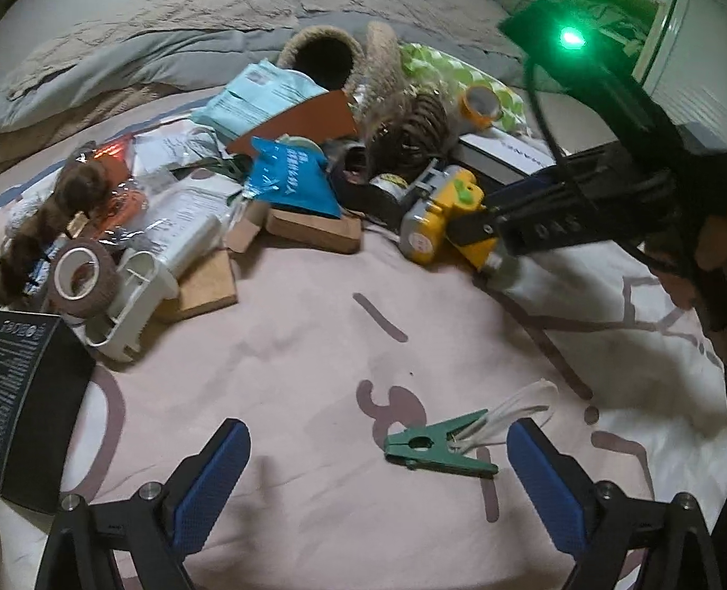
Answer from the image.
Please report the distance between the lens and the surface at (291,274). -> About 7.7 inches from the camera.
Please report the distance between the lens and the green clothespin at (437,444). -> About 5.0 inches from the camera.
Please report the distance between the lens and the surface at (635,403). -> About 6.0 inches from the camera.
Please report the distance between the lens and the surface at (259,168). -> About 7.7 inches from the camera.
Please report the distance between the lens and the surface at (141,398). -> About 5.2 inches from the camera.
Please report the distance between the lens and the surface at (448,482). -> About 4.8 inches from the camera.
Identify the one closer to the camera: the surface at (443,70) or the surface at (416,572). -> the surface at (416,572)
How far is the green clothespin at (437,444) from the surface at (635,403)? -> Looks like 6.0 inches.
